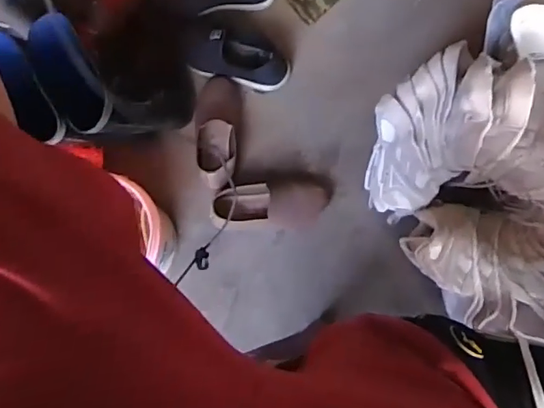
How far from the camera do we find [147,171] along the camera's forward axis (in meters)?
1.123

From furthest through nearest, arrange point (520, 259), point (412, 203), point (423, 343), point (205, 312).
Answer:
1. point (205, 312)
2. point (412, 203)
3. point (520, 259)
4. point (423, 343)

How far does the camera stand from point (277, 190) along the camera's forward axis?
41.01 inches

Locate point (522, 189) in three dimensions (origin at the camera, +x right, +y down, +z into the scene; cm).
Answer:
(38.7, -2.3, 77.4)

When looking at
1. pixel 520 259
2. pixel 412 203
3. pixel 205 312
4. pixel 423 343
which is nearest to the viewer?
pixel 423 343

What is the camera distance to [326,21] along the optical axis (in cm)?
113.8

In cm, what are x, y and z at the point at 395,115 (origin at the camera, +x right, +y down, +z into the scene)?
(22.0, -15.8, 89.5)

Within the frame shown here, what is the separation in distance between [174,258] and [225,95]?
0.394 metres

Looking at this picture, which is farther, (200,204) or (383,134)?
(200,204)

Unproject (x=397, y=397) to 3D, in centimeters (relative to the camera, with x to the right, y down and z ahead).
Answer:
(11.0, 17.0, 44.2)

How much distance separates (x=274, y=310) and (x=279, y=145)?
1.198 ft

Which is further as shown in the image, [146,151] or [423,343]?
[146,151]

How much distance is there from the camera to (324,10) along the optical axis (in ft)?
3.742

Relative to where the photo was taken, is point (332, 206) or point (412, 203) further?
point (332, 206)

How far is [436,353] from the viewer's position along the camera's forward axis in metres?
0.466

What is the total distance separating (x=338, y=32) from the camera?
44.83 inches

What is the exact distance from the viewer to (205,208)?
1105 mm

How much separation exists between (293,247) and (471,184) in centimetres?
38.3

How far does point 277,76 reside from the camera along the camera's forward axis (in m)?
1.149

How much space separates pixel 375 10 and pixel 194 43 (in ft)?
1.512

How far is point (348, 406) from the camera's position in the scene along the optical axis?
433 millimetres

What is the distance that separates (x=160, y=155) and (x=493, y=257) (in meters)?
0.717

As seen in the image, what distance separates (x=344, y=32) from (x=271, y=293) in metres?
0.607
